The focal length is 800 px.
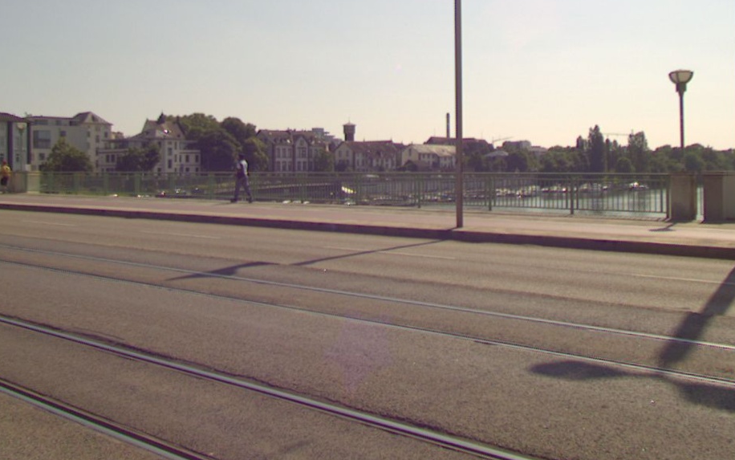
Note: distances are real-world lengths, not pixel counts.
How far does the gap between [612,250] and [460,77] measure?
201 inches

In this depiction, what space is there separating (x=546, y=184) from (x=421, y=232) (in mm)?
5318

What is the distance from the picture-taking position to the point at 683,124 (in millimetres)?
18854

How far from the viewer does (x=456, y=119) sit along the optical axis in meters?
17.5

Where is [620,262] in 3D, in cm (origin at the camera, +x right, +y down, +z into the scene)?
(404, 48, 1297)

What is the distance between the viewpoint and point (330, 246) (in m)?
15.6

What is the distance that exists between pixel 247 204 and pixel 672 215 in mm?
14853

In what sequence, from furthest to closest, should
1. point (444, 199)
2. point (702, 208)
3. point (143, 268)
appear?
1. point (444, 199)
2. point (702, 208)
3. point (143, 268)

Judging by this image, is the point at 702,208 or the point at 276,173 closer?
the point at 702,208

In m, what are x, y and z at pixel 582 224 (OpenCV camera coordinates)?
(4.88, -0.14, 18.37)

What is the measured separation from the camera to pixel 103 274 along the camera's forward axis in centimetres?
1017

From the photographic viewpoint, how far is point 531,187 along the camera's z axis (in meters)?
21.7

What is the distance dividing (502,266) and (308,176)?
15580 mm

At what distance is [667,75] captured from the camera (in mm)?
18810

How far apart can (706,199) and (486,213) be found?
5.66 meters

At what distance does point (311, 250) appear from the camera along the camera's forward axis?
14.7m

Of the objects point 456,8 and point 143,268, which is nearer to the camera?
point 143,268

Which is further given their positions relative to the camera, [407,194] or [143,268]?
[407,194]

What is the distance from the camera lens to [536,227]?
17483 millimetres

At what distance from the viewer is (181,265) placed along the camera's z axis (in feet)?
36.4

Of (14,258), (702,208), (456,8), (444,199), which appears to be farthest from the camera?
(444,199)

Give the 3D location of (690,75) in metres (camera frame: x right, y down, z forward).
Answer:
(7.59, -3.54, 18.70)

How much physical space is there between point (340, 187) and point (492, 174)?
19.0 ft
